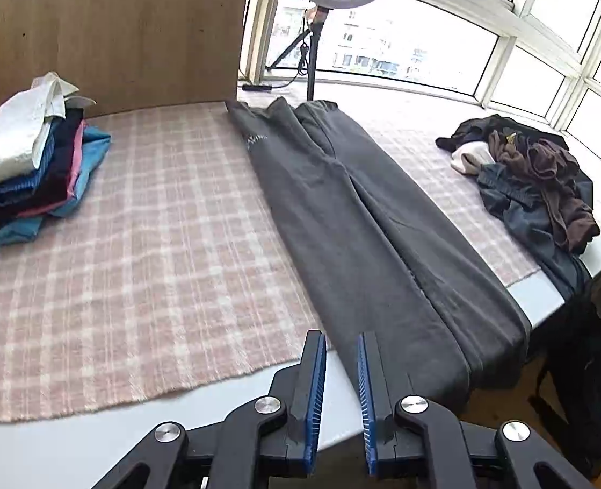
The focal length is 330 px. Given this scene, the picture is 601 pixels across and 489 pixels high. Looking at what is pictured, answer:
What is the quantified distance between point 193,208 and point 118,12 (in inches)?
18.97

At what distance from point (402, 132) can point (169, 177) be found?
1.648 feet

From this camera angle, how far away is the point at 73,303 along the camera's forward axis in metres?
0.26

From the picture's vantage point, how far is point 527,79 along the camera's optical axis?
1.09 m

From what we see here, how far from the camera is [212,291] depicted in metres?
0.30

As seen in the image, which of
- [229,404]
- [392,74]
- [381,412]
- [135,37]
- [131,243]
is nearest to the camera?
[381,412]

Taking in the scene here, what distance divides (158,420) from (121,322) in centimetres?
9.6

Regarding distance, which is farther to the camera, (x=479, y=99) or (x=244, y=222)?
(x=479, y=99)

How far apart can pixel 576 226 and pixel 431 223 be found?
12.48 inches

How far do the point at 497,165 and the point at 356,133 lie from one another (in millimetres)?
272

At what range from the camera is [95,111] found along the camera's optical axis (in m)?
0.56

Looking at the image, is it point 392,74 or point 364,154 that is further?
point 392,74

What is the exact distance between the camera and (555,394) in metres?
0.71

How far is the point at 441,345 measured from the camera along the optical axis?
28.4 centimetres

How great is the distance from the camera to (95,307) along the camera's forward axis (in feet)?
0.86

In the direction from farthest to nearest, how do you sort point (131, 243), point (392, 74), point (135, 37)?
point (392, 74) → point (135, 37) → point (131, 243)

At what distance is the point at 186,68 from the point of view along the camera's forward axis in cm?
59.0

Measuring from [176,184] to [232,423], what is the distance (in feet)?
1.30

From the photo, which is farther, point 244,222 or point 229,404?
point 244,222

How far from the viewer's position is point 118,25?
1.559 feet

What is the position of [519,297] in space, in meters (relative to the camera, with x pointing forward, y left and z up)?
(0.360, -0.285, -0.071)

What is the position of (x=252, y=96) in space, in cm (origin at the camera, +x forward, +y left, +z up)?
(70.4, 11.8, 34.1)

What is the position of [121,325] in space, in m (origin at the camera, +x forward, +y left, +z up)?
(0.257, 0.162, -0.070)
